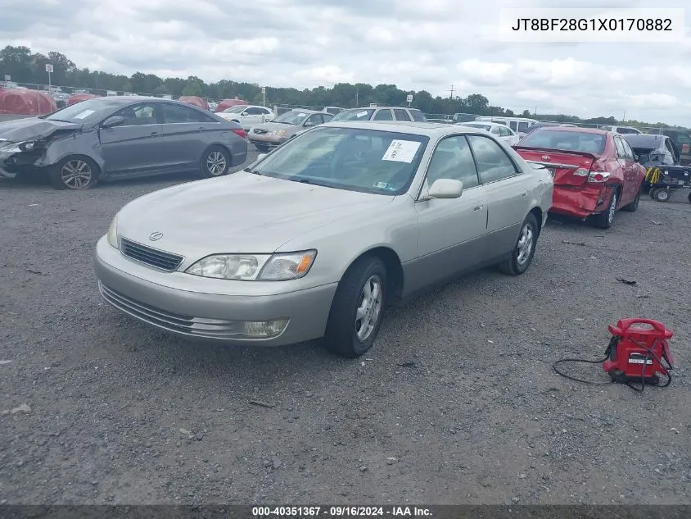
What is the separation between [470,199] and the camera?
5230 mm

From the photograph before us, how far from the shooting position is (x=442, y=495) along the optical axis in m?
2.90

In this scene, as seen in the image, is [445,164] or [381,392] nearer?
[381,392]

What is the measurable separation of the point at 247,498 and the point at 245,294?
3.73 ft

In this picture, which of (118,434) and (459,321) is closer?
(118,434)

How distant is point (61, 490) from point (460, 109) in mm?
54648

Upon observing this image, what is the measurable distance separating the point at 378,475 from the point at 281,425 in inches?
26.0

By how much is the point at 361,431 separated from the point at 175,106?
908cm

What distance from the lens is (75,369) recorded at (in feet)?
12.6

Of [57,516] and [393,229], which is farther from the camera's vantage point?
[393,229]

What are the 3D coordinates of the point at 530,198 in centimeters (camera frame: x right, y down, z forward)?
(186, -61, 624)

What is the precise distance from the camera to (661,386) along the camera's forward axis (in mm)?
4159

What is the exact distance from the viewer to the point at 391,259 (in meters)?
4.40

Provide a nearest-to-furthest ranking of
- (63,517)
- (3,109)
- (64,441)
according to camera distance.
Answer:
(63,517), (64,441), (3,109)

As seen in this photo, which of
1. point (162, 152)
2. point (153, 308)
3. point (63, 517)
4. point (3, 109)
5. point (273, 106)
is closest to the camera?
point (63, 517)

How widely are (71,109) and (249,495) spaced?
30.4 feet

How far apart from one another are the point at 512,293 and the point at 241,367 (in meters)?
3.03

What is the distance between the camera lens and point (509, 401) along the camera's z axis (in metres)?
3.83

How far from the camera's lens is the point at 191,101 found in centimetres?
3869

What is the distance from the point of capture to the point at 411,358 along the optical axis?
14.3ft

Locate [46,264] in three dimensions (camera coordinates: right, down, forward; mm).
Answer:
(-2831, 46, 5873)

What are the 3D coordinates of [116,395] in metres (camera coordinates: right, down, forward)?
(-1.31, 0.78, 3.57)

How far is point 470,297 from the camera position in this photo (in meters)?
5.76
